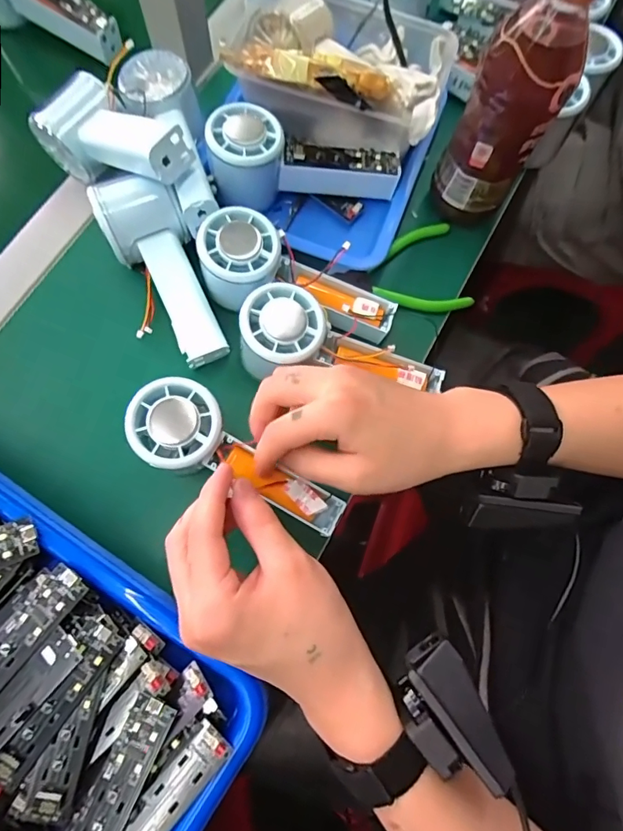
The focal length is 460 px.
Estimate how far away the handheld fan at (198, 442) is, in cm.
30.6
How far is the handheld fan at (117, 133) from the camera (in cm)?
35.3
